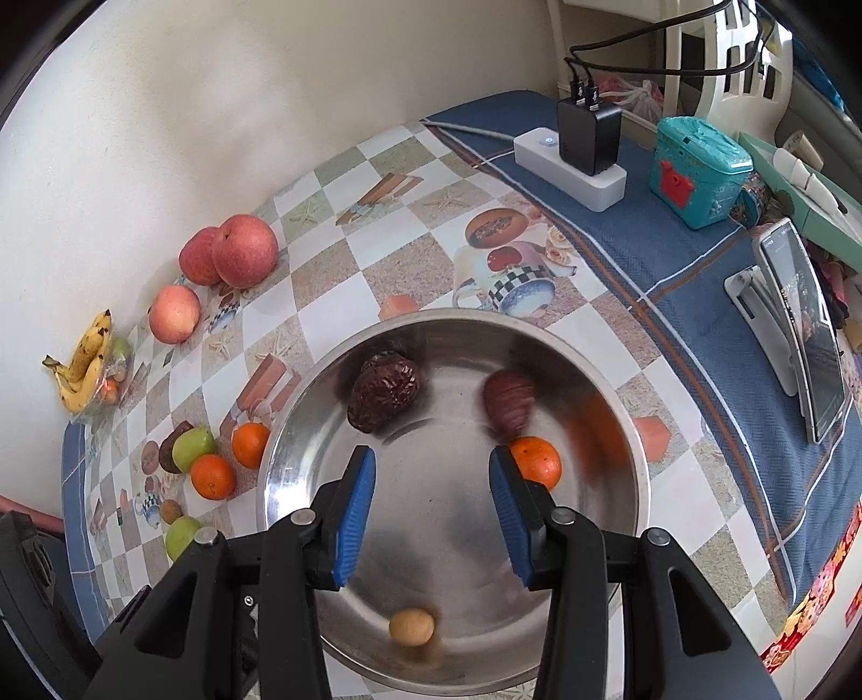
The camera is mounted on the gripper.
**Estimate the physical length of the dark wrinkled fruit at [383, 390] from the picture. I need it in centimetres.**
6

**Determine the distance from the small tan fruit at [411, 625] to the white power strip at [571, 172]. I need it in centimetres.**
36

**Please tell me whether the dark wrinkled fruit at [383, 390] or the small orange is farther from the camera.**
dark wrinkled fruit

